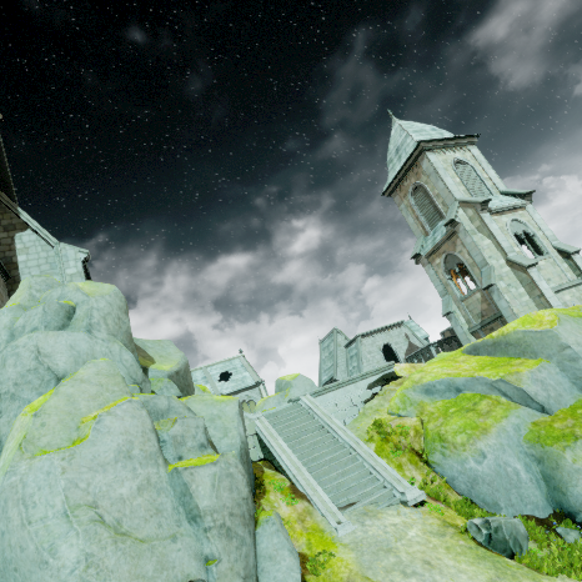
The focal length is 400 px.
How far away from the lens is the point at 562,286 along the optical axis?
24450mm

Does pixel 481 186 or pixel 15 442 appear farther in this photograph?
pixel 481 186

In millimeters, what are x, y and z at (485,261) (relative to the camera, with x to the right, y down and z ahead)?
(12014, -1836, 25201)

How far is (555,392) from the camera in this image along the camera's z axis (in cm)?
1579

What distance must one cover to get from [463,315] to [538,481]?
15164 mm

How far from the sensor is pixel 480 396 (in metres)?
16.7

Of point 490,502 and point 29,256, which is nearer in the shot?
point 490,502

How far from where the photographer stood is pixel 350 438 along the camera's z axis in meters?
16.0

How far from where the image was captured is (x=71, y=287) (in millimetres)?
13017

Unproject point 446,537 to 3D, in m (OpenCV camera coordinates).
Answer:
(4.35, 6.92, 11.58)

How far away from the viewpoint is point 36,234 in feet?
60.1

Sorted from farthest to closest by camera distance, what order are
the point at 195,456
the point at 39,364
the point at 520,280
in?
the point at 520,280, the point at 39,364, the point at 195,456

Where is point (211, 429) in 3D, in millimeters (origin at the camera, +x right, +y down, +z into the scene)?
(-2441, 4217, 12259)

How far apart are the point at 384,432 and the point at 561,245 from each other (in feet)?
61.1

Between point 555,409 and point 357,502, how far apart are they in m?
8.36

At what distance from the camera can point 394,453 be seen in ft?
51.5

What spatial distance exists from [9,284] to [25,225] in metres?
3.13

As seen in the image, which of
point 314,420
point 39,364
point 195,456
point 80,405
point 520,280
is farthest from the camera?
point 520,280

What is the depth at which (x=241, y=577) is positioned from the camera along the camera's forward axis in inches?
327

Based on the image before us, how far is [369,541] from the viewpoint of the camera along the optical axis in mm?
11421

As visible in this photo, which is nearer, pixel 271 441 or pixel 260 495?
pixel 260 495

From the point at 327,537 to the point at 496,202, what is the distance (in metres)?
23.4

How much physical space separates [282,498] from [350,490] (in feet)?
7.57
